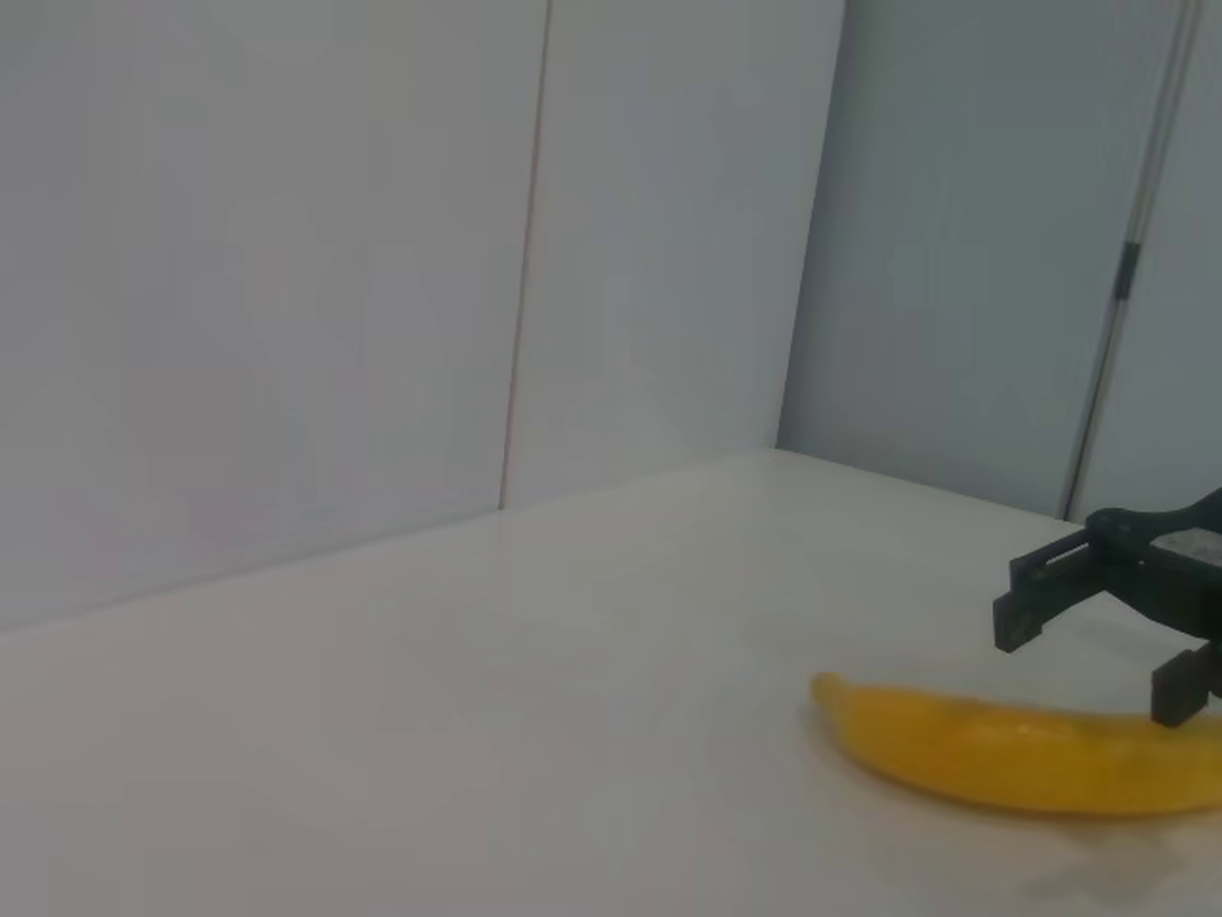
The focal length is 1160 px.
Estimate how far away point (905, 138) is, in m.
0.915
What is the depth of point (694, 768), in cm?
44.0
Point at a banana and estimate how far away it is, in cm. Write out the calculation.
Pixel: (1028, 759)
Edges: (1009, 807), (1020, 708)
Size in the image = sqrt((1020 - 1009)^2 + (807 - 708)^2) = 100 px
Real size: about 3.7 cm
Distance from the camera = focal length * real size / size in the image = 1160 * 3.7 / 100 = 42.9 cm
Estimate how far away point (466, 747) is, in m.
0.436
